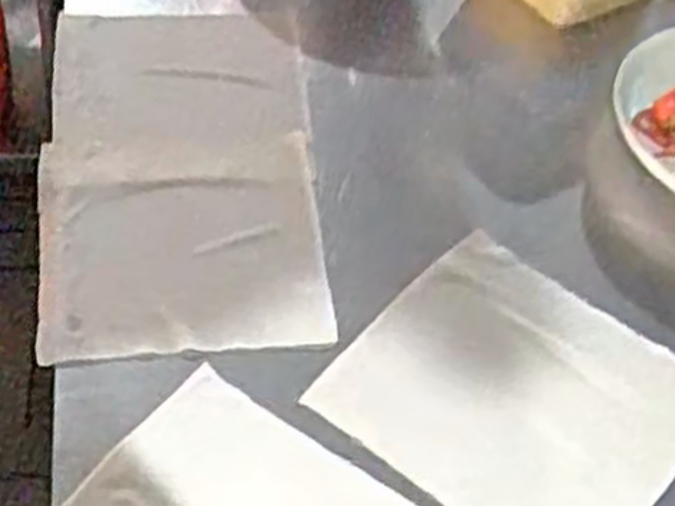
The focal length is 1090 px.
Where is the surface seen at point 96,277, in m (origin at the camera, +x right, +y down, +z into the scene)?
(-0.174, 0.018, 0.777)

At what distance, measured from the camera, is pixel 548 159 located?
3.071 ft

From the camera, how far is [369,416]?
28.53 inches

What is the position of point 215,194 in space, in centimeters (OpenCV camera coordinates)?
(-9.5, -4.6, 84.4)

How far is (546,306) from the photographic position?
0.801 m

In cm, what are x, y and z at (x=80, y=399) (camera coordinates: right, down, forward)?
(-17.0, 9.7, 70.8)

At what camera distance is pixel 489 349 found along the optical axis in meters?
0.771

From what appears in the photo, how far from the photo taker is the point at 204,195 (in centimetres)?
84.1

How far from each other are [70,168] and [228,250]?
14.0 centimetres

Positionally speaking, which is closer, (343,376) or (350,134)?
(343,376)

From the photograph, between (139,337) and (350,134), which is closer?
(139,337)

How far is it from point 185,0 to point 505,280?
47.6 cm

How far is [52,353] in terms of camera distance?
71.7 centimetres

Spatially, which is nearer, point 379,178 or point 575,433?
point 575,433

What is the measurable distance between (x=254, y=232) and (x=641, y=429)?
304 mm

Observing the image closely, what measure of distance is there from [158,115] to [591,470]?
0.450 metres

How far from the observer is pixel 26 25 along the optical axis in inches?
69.35

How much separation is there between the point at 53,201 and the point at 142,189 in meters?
0.069

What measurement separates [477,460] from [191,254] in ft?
0.841

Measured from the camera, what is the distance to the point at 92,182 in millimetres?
829

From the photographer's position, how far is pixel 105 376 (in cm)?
72.0
